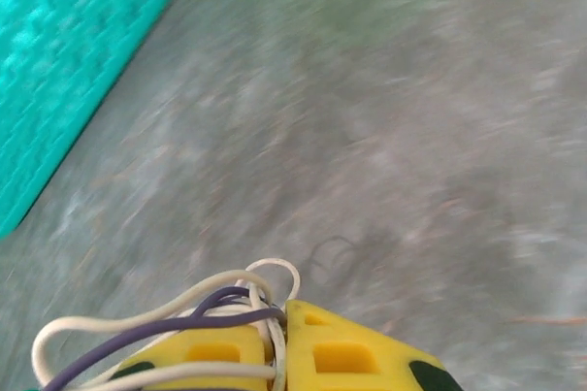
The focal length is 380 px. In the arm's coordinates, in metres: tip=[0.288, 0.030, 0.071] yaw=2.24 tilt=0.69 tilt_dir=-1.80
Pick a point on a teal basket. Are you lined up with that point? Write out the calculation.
Teal basket: pixel (59, 17)
Where the gripper would land, going straight down: (351, 277)
Error right in the picture ≈ -0.090 m
Error up in the picture ≈ 0.097 m
Picture right, in the arm's axes = (cos(yaw), sin(yaw)) = (cos(2.24), sin(2.24)) = (-0.620, 0.784)
Picture up, in the arm's axes = (-sin(yaw), cos(yaw)) = (-0.784, -0.620)
Move = error right × picture right + error up × picture up = -0.090 × (-0.620, 0.784) + 0.097 × (-0.784, -0.620) = (-0.020, -0.131) m
Goal = tip + move = (0.288, 0.030) + (-0.020, -0.131) = (0.268, -0.101) m
Length of the move = √((-0.020)² + (-0.131)²) = 0.133 m
Lined up (within 0.02 m)? 0.133 ≥ 0.02, so no
